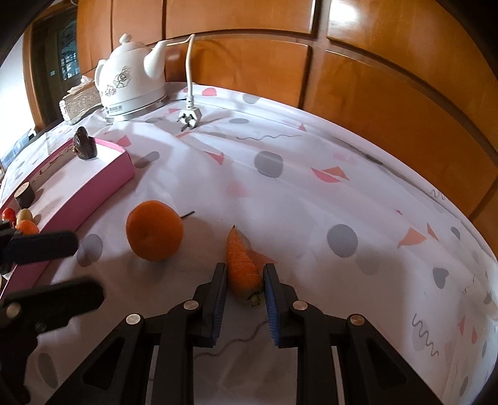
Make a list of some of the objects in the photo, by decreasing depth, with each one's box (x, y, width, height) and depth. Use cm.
- white power plug: [178, 107, 24, 25]; 24.6 cm
- orange fruit: [227, 226, 36, 80]; 10.7 cm
- orange fruit: [126, 200, 57, 61]; 10.6 cm

